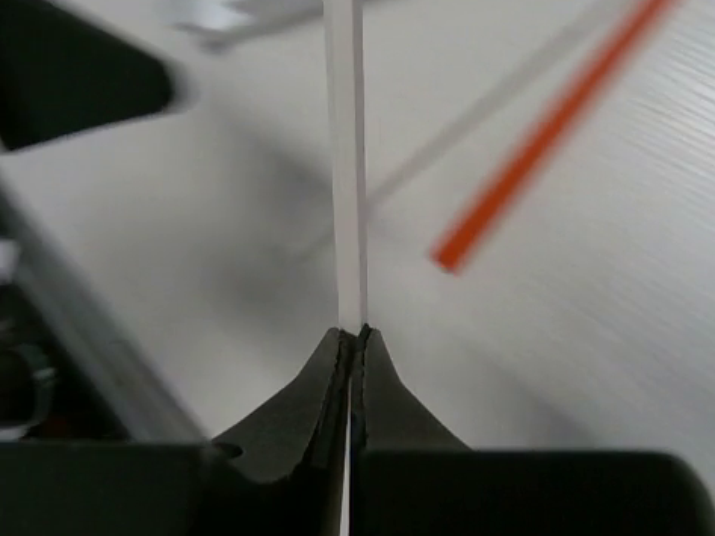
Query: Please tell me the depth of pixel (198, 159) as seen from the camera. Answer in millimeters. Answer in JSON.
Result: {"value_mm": 403}
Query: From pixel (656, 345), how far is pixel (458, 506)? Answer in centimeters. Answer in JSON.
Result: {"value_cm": 23.4}
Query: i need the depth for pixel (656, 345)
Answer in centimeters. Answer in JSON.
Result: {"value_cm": 23.4}
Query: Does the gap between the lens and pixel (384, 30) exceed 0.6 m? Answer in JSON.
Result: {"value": false}
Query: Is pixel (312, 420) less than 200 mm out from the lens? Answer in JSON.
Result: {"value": true}
